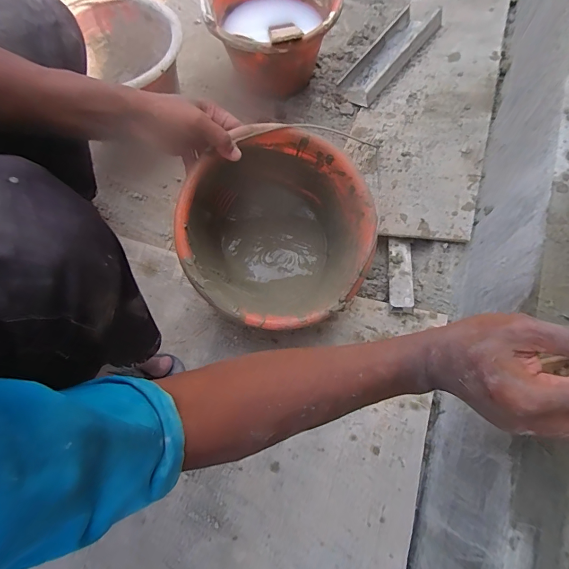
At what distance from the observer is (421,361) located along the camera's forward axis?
283mm

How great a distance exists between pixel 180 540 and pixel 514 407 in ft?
1.44

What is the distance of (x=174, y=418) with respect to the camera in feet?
0.92

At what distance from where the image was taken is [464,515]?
0.35 meters

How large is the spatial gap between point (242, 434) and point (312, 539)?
244mm

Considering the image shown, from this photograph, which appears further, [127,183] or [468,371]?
[127,183]

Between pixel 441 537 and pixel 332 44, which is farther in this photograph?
pixel 332 44

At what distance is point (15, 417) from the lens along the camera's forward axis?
19.4 centimetres

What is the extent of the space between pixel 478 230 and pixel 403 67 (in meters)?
0.40

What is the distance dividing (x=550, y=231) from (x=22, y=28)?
0.60 metres

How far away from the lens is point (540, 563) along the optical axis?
277 mm

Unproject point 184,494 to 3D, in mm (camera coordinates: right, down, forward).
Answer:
(-133, 279, 485)

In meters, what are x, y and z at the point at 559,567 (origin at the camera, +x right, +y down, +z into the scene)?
(0.208, 0.214, 0.275)

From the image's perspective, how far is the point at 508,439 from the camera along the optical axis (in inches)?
12.42

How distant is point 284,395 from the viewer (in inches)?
12.10

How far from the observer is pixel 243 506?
1.546 ft

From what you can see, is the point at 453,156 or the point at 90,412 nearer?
the point at 90,412

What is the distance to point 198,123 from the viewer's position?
40.5cm

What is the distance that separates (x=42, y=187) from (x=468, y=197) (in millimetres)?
573

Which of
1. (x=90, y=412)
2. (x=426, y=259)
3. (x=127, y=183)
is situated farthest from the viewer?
(x=127, y=183)

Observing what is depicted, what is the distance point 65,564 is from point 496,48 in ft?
3.59

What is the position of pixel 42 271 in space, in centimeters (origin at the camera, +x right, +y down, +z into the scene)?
(-14.6, -0.8, 22.1)

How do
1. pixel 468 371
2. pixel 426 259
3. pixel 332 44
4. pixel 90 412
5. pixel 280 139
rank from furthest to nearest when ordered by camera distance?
1. pixel 332 44
2. pixel 426 259
3. pixel 280 139
4. pixel 468 371
5. pixel 90 412
